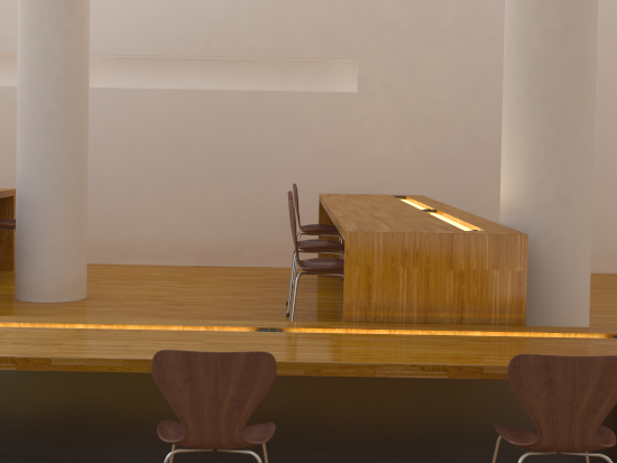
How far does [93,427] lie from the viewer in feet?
13.6

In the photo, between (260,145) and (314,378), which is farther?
(260,145)

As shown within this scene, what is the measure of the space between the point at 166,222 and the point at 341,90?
1.75m

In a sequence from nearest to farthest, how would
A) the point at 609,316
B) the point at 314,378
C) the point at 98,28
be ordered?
the point at 314,378 < the point at 609,316 < the point at 98,28

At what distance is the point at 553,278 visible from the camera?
15.2 feet

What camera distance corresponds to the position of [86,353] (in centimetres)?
344

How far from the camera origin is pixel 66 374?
4121mm

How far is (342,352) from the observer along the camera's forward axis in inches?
140

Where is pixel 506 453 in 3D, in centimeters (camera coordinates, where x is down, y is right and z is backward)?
(91, 82, -419)

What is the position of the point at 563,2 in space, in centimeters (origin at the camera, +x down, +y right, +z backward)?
(-104, 116, -451)

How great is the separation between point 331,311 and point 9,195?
107 inches

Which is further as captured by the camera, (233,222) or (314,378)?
(233,222)

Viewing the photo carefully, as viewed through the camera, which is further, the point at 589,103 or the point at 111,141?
the point at 111,141

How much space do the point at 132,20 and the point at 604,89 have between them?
3.71 metres

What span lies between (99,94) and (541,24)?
13.6 feet

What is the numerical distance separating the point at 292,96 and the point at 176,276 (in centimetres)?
169

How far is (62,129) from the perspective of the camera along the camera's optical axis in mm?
5841

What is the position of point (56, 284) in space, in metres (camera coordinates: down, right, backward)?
(0.31, -1.50, -5.91)

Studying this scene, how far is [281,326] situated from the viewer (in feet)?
13.2

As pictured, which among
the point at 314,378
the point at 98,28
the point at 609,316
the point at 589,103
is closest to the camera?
the point at 314,378

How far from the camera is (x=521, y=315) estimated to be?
4.20 metres

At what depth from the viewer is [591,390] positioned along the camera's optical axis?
3183 millimetres

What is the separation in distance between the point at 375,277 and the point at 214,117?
3845mm
